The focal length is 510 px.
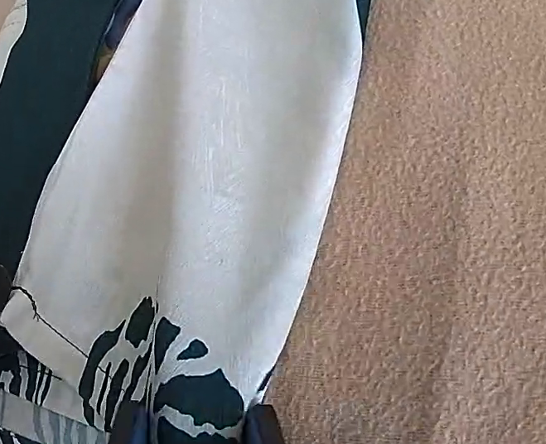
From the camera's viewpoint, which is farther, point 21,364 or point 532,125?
point 21,364

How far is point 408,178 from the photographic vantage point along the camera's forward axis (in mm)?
122

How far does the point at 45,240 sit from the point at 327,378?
10.6 cm

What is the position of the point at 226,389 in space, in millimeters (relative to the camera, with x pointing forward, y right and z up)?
(116, -10, -39)

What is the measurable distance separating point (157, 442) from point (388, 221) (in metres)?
0.077

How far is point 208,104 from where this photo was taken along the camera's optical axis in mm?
156

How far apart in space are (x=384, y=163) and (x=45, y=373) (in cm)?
12.3

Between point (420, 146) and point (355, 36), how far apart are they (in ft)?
0.146

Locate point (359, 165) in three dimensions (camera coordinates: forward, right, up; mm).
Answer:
(130, 22, 15)

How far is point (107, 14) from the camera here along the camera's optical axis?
22.0 cm

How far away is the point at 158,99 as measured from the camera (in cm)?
17.0

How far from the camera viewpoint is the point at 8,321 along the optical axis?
0.151 meters

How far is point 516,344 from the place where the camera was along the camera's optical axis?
9.8cm

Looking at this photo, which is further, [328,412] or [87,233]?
[87,233]

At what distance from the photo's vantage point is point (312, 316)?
0.120 metres

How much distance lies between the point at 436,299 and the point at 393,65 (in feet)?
0.219

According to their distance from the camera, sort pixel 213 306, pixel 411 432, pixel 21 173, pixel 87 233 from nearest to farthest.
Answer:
pixel 411 432 → pixel 213 306 → pixel 87 233 → pixel 21 173

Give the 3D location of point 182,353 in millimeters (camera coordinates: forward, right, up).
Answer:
(121, -22, -32)

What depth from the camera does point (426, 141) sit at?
12.4 centimetres

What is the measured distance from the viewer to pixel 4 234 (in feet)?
0.604

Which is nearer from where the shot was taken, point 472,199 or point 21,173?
point 472,199

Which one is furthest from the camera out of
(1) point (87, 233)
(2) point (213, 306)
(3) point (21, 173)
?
(3) point (21, 173)

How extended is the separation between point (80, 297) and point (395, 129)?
0.343 feet
